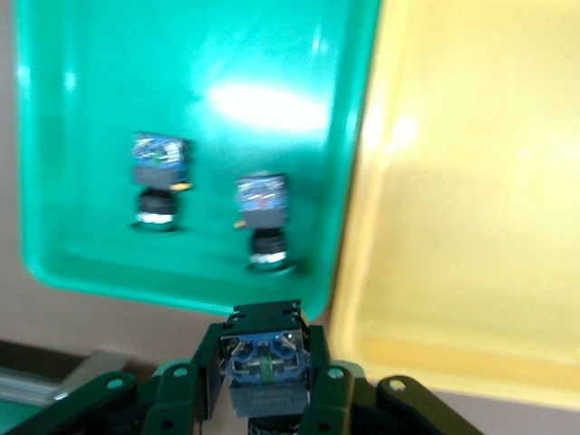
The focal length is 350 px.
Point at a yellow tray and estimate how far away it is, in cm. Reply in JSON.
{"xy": [458, 294], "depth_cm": 29.4}
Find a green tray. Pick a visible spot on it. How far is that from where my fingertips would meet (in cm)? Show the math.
Where the fingertips would meet: at (269, 346), depth ≈ 16.4 cm
Green tray: at (258, 81), depth ≈ 26.8 cm
Forward = object depth − fingertip depth = 26.8 − 16.4 = 10.4 cm
Right of the fingertips ≈ -1.5 cm
Down from the fingertips ≈ -16.5 cm
Straight-line distance = √(forward² + right² + down²) = √(10.4² + (-1.5)² + (-16.5)²) = 19.6 cm
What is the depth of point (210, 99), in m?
0.272
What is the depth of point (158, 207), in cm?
26.6
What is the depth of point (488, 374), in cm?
29.0
